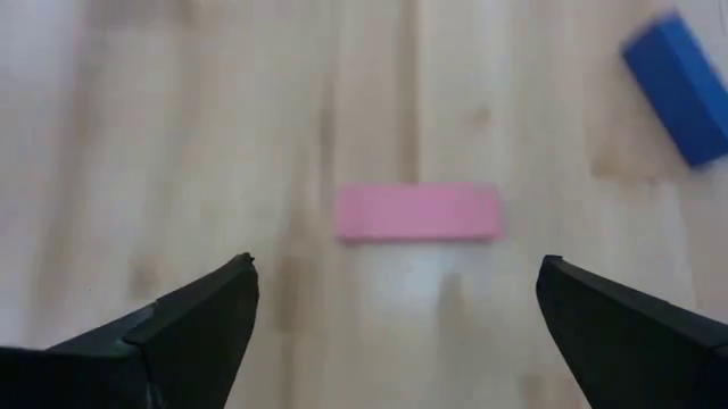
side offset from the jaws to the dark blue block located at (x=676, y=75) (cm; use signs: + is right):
14
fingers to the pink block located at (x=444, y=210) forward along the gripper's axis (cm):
6
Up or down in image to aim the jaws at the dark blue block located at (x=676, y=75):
up
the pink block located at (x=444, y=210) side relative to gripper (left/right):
right
